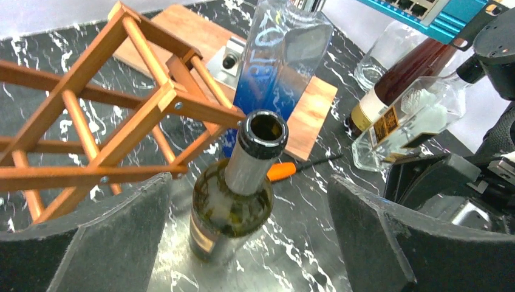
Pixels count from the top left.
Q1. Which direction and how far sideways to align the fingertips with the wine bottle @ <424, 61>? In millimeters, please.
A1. 270 mm to the right, approximately.

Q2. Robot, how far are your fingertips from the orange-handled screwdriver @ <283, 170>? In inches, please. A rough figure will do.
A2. The orange-handled screwdriver @ <283, 170> is 12 in away.

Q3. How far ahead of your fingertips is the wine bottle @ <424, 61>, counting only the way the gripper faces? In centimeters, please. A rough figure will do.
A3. It's 28 cm.

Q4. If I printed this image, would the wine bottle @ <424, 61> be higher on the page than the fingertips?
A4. Yes.

